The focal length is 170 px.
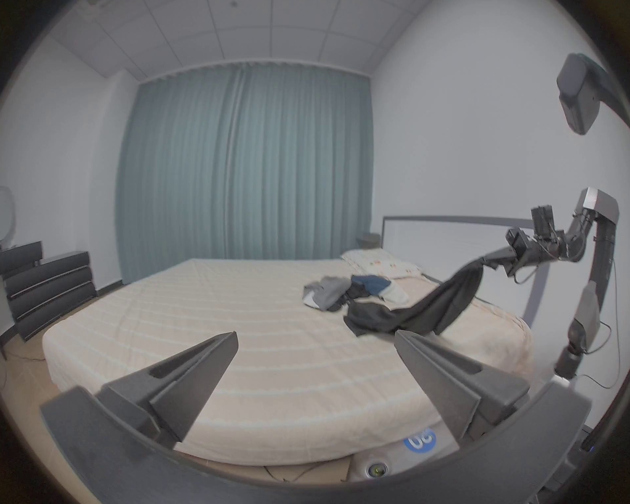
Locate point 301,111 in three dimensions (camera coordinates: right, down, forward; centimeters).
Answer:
(-16.0, -163.7, 163.7)

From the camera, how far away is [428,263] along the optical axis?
1.07 m

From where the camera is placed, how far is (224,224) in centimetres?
170.6

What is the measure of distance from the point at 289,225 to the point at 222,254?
0.81m

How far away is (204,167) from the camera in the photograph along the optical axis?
1555mm

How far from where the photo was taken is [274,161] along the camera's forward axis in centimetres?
169.7

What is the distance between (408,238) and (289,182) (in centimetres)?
131.3

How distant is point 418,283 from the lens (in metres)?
1.03

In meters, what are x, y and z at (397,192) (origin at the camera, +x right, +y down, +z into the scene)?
(0.775, -0.560, 1.472)

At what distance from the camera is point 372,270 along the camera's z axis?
1115mm

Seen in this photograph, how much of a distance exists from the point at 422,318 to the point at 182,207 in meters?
2.24

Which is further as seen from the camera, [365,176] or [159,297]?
[365,176]

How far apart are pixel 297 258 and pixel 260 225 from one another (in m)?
0.55

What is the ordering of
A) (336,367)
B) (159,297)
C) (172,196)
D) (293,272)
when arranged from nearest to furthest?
1. (336,367)
2. (159,297)
3. (293,272)
4. (172,196)

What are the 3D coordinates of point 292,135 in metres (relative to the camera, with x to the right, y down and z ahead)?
(-0.247, -1.302, 1.680)

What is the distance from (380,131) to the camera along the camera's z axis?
1665mm

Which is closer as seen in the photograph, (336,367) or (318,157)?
(336,367)

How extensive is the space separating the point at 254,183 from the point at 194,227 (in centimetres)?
82.9

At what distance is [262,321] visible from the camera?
59.8 cm

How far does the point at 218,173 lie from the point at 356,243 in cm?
178.2

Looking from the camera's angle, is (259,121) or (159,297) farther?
(259,121)

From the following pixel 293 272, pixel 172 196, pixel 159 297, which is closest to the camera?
pixel 159 297

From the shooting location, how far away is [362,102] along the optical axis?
1736mm
